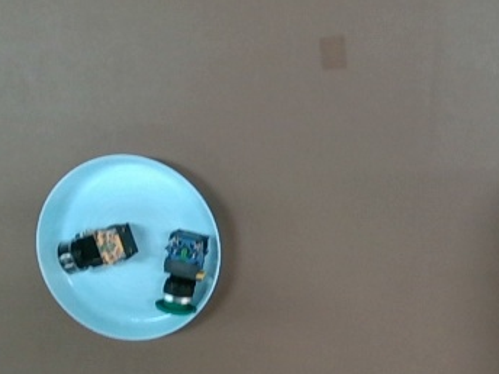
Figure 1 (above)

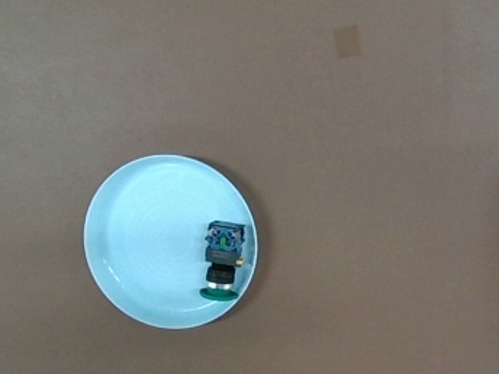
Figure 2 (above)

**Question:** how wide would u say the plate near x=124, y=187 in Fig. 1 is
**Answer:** 183 millimeters

